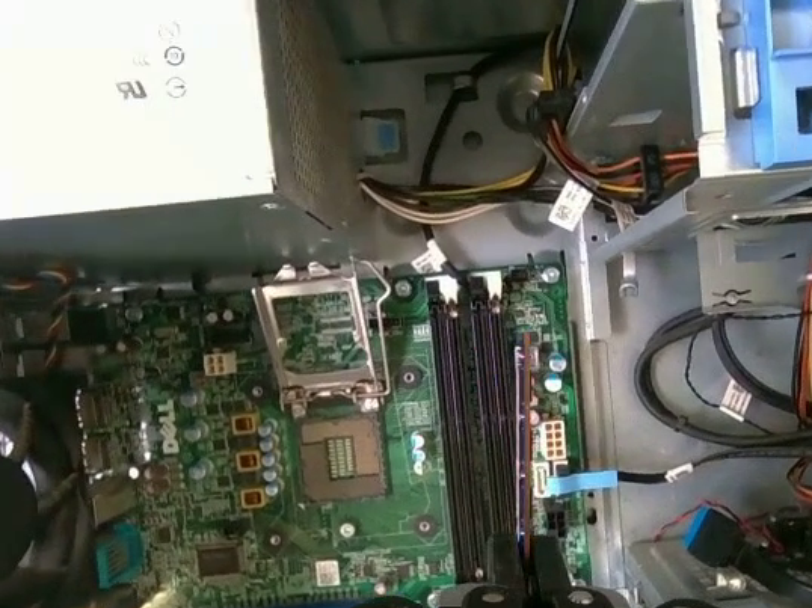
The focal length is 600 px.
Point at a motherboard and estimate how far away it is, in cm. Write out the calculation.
Position in the image: (287, 445)
Opposite edges: (133, 500), (581, 442)
Apparent size = sqrt((581 - 133)**2 + (500 - 442)**2) = 452 px
Actual size ~ 22.6 cm
Depth = focal length * actual size / apparent size = 600 * 22.6 / 452 = 30.0 cm
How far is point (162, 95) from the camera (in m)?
0.146
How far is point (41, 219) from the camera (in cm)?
15.2
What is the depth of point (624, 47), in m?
0.170
